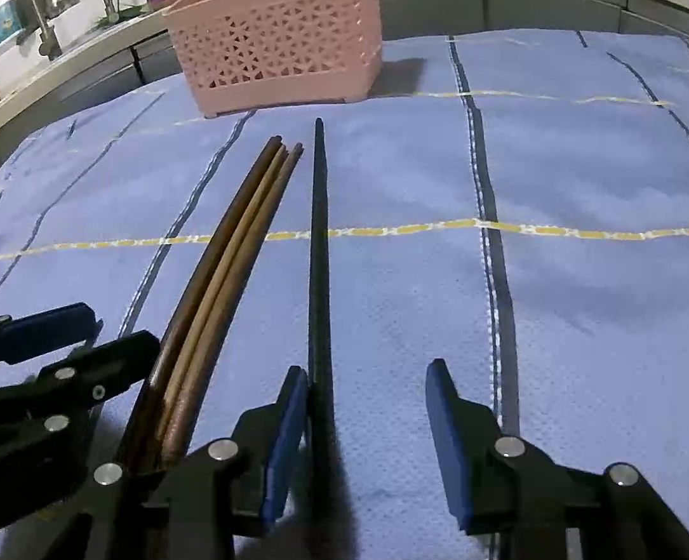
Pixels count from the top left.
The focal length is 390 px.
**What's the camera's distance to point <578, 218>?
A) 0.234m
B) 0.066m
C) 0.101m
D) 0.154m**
D)

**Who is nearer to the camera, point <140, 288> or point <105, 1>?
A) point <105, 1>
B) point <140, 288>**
B)

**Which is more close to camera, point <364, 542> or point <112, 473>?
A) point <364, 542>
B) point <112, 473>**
B)

